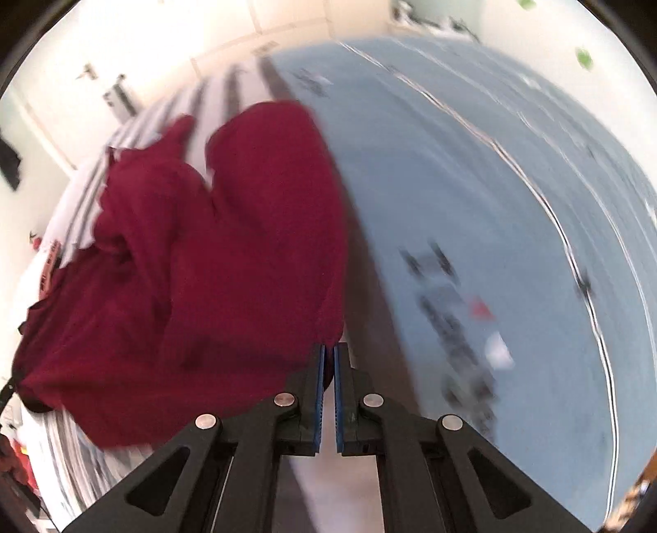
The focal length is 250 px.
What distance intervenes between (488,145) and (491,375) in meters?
0.319

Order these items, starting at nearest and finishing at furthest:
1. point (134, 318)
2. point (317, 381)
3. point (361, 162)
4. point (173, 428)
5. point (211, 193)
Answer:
1. point (317, 381)
2. point (173, 428)
3. point (134, 318)
4. point (211, 193)
5. point (361, 162)

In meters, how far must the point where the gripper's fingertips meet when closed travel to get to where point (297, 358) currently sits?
0.031

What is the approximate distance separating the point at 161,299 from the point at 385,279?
199 millimetres

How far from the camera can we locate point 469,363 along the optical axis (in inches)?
6.81

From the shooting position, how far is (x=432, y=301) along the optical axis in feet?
0.656

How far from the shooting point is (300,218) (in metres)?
0.178

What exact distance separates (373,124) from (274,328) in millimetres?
325

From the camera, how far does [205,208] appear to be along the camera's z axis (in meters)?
0.215

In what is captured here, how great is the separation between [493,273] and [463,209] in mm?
79

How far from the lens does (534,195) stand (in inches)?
9.22

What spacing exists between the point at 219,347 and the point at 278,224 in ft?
0.325

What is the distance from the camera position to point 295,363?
14.9 cm

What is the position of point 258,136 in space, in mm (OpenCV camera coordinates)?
(-73, -148, 224)

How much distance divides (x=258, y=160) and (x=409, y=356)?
216 mm

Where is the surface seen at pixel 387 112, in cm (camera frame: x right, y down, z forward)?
(9.6, -26.8, 33.2)

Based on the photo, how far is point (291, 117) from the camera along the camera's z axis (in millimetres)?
230

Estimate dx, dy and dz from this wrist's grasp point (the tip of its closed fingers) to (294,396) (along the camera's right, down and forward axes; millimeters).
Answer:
(-12, 2, -55)

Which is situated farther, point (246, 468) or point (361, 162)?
point (361, 162)

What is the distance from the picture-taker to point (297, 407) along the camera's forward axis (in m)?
0.071

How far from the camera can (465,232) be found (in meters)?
0.224

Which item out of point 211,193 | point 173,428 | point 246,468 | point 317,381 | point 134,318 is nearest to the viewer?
point 246,468

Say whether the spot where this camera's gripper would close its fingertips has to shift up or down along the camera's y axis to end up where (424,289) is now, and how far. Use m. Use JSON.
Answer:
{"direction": "up", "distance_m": 0.027}

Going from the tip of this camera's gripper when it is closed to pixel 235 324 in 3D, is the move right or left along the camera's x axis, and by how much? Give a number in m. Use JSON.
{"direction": "left", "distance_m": 0.064}

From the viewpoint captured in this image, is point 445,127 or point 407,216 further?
point 445,127

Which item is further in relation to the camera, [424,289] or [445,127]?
[445,127]

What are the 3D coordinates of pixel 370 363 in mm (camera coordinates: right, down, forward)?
(33, 66, 186)
